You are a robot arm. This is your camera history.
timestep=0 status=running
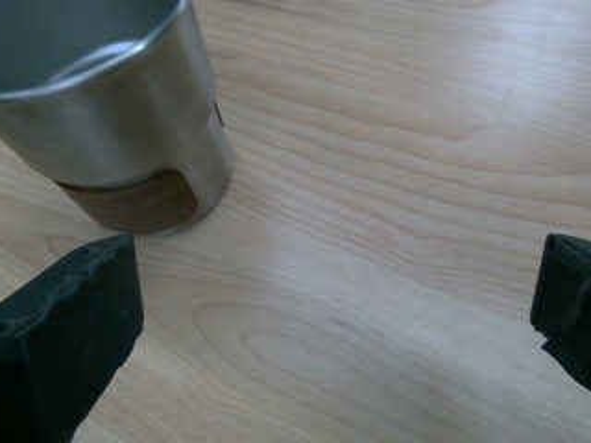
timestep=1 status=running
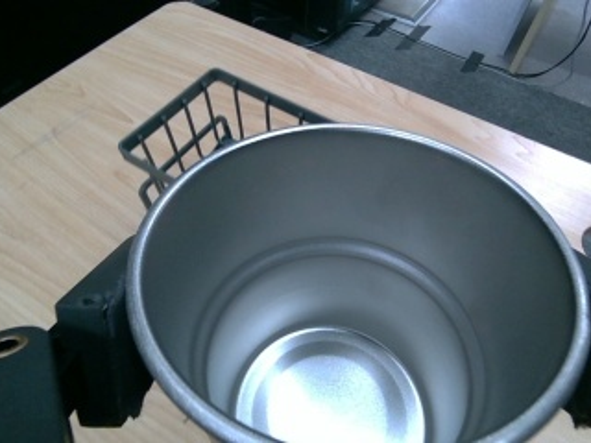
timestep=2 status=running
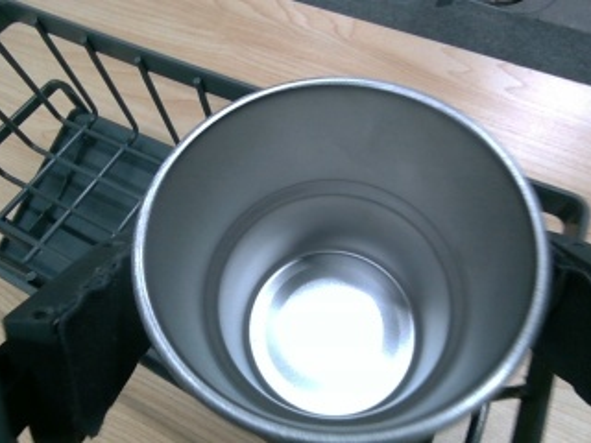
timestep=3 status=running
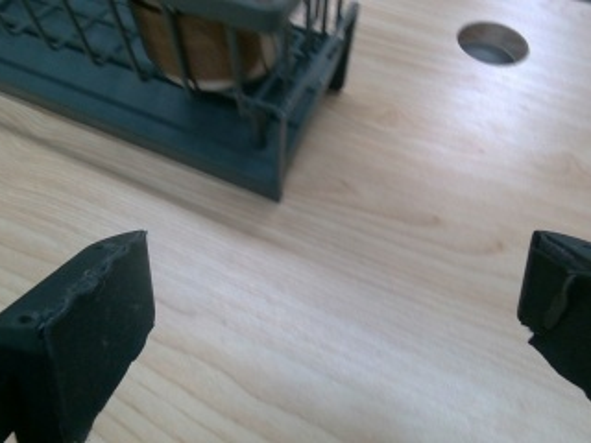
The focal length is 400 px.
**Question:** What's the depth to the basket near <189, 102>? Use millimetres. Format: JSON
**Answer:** {"answer_mm": 219}

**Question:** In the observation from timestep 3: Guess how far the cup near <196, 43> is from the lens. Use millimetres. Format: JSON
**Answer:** {"answer_mm": 164}

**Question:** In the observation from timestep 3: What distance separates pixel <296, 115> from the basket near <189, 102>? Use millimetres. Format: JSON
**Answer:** {"answer_mm": 63}

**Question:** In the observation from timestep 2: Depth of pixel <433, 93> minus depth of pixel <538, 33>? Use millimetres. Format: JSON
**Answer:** {"answer_mm": -980}

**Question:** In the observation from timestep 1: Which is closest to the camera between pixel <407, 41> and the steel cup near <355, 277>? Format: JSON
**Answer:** {"answer": "steel cup near <355, 277>"}

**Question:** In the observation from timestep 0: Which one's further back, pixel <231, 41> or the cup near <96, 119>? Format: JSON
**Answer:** {"answer": "pixel <231, 41>"}

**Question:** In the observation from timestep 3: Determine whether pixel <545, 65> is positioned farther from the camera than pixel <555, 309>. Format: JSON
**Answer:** {"answer": true}

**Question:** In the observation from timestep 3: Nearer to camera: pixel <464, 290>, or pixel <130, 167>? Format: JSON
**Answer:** {"answer": "pixel <464, 290>"}

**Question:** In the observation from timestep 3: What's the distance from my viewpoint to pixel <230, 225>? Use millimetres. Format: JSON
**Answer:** {"answer_mm": 203}

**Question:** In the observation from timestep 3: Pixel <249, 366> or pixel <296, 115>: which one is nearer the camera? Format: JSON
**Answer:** {"answer": "pixel <249, 366>"}

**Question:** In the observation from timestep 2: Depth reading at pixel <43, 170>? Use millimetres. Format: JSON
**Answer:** {"answer_mm": 199}

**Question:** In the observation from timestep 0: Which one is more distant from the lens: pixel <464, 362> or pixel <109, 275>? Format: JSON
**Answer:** {"answer": "pixel <464, 362>"}

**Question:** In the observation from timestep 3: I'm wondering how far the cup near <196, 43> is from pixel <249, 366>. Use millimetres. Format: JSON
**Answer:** {"answer_mm": 136}

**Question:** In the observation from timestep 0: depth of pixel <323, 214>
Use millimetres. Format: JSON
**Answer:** {"answer_mm": 169}

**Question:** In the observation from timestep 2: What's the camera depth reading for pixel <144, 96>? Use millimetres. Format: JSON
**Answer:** {"answer_mm": 280}

